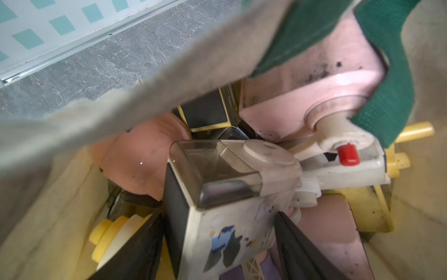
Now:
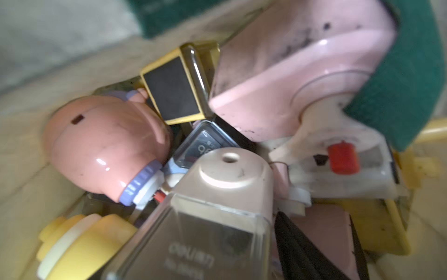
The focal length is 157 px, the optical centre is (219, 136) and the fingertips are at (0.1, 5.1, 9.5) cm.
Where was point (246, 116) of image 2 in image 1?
[269, 122]
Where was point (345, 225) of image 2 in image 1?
[347, 209]
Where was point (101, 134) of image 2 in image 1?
[150, 140]
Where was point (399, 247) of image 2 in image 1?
[386, 226]
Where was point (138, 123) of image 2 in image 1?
[175, 128]
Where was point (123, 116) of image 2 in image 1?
[164, 125]
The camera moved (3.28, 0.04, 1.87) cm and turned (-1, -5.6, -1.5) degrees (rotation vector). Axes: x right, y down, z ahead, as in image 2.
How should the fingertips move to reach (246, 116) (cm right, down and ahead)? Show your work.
Same point in image 1: (269, 122)
Lens distortion: small
Corrected for the turn = (269, 122) rotated by (1, 5.6, 1.5) degrees = (287, 120)
Shift in x = 287 - 246 = 41 px
Pixels from centre = 287 - 219 = 68 px
Depth = (focal length * move right - pixels from centre * move ahead) / shift = (157 * 3.28 - 68 * 1.87) / 41 = (514.96 - 127.16) / 41 = 387.8 / 41 = 9.5 cm
Right of the camera = (x - centre x) * depth / focal length = (246 - 219) * 9.5 / 157 = 1.6 cm
Down from the camera = (y - centre y) * depth / focal length = (116 - 136) * 9.5 / 157 = -1.2 cm
From the fingertips = (right, down, depth) - fingertips = (1.6, -1.2, 9.5) - (0.1, 5.1, 9.5) = (1.5, -6.3, 0.0) cm
Is that point where the fingertips would close? no
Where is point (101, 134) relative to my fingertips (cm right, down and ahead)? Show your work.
Same point in image 1: (150, 140)
Lens distortion: small
Corrected for the turn = (150, 140) rotated by (1, 5.6, 1.5) degrees = (168, 136)
Shift in x = 168 - 101 = 67 px
Pixels from centre = 168 - 219 = -51 px
Depth = (focal length * move right - pixels from centre * move ahead) / shift = (157 * 3.28 - (-51) * 1.87) / 67 = (514.96 - (-95.37)) / 67 = 610.33 / 67 = 9.1 cm
Right of the camera = (x - centre x) * depth / focal length = (101 - 219) * 9.1 / 157 = -6.8 cm
Down from the camera = (y - centre y) * depth / focal length = (134 - 136) * 9.1 / 157 = -0.1 cm
From the fingertips = (right, down, depth) - fingertips = (-6.8, -0.1, 9.1) - (0.1, 5.1, 9.5) = (-6.9, -5.2, -0.4) cm
Is that point where the fingertips would close? no
